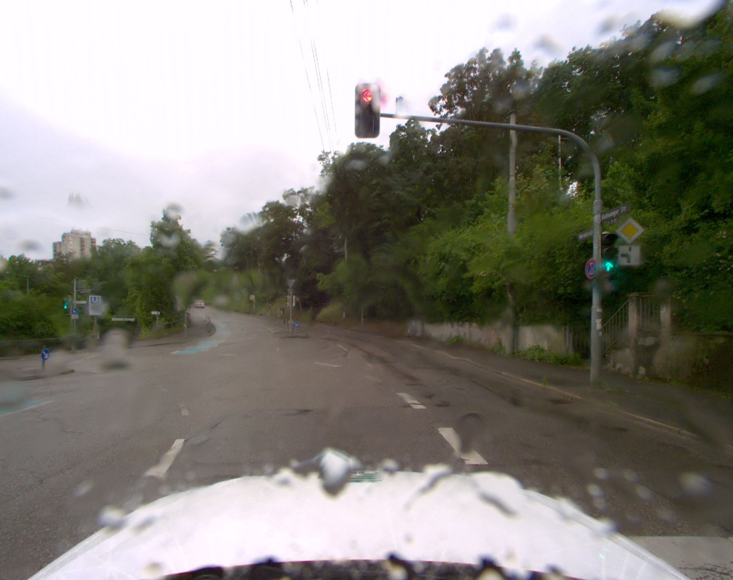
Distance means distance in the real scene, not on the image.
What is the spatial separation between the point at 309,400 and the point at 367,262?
27.0 meters

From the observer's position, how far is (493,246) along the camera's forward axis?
54.4 feet

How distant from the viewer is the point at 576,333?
12.6 meters

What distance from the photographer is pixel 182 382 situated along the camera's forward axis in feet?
32.3

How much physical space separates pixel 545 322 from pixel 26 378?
17.2 metres

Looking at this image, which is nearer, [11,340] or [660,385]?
[660,385]

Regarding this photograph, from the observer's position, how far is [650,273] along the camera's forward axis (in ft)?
36.5

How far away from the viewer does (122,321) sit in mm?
57009

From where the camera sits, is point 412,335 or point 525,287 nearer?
point 525,287

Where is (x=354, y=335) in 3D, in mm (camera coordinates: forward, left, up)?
(30140, 1030, -3541)

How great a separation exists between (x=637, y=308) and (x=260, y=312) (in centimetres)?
6016

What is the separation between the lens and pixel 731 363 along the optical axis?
7.45m

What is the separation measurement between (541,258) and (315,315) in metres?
40.3

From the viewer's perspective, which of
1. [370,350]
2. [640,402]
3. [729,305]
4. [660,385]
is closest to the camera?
[640,402]

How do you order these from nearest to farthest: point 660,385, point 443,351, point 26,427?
1. point 26,427
2. point 660,385
3. point 443,351

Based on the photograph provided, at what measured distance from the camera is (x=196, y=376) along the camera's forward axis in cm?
1093

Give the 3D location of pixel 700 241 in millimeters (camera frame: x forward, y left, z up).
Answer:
(8249, -6626, 914)

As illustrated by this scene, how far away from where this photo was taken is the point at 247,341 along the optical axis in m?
25.0

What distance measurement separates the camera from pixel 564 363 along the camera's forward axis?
12.3m

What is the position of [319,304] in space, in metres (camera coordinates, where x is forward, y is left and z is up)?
(55.10, 6.81, -2.07)

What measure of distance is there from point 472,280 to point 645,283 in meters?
8.29

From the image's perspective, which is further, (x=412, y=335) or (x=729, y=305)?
(x=412, y=335)

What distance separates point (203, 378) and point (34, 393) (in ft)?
13.3
